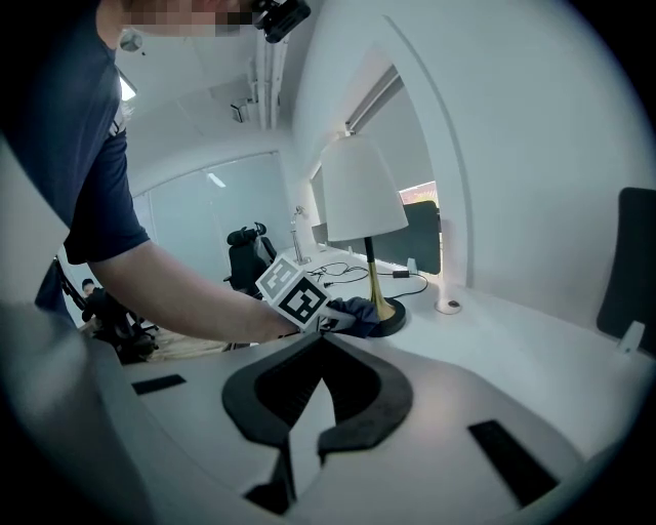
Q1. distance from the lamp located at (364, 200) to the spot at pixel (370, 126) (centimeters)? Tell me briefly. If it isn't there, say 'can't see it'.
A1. 105.7 centimeters or so.

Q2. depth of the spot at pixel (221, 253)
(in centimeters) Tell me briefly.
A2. Maybe 223.5 centimeters.

